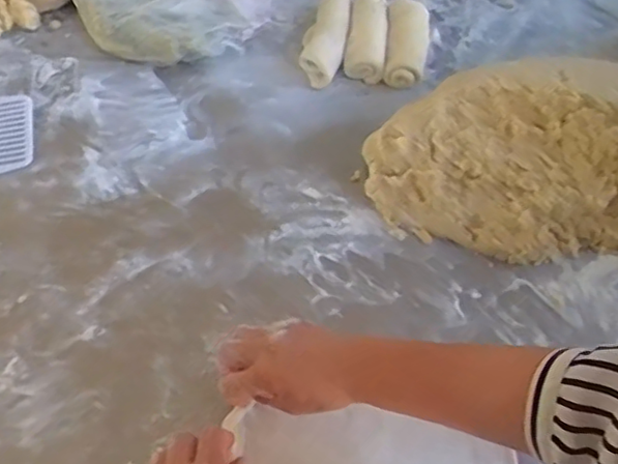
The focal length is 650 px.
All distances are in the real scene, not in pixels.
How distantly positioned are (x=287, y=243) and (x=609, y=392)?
405 mm

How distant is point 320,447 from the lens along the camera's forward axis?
1.994 feet

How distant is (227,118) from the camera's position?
2.828ft

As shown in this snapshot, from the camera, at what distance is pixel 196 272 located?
72.9cm

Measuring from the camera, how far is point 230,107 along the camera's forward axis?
34.44 inches

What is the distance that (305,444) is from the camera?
1.992ft

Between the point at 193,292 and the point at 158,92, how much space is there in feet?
1.033

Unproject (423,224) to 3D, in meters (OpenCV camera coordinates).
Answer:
(0.133, -0.009, 0.750)

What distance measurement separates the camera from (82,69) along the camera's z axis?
0.928 metres

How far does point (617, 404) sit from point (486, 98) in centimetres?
42.1

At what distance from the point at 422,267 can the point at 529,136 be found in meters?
0.194

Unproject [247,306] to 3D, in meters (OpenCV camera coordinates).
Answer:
(-0.065, 0.080, 0.704)

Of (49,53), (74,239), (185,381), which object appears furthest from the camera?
(49,53)

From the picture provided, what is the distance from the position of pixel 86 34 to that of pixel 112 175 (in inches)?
10.74

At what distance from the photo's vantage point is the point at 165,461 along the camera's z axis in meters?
0.534

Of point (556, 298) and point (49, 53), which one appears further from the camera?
point (49, 53)

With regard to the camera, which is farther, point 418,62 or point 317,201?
point 418,62

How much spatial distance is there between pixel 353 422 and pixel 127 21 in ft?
2.063

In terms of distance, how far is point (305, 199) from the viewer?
0.795 m

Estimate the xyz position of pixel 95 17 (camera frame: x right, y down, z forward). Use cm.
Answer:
(-30.3, -30.6, 94.1)

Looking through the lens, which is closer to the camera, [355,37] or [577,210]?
[577,210]

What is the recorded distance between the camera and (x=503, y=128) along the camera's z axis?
74.2 centimetres

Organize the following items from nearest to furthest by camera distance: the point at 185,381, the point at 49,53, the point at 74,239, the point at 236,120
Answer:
the point at 185,381 → the point at 74,239 → the point at 236,120 → the point at 49,53
